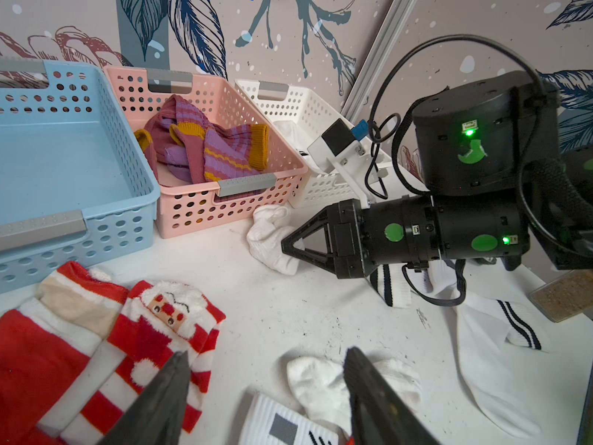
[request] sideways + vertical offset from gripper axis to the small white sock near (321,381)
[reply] 5 cm to the right; 14 cm down
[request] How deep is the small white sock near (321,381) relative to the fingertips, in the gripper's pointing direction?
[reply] approximately 8 cm
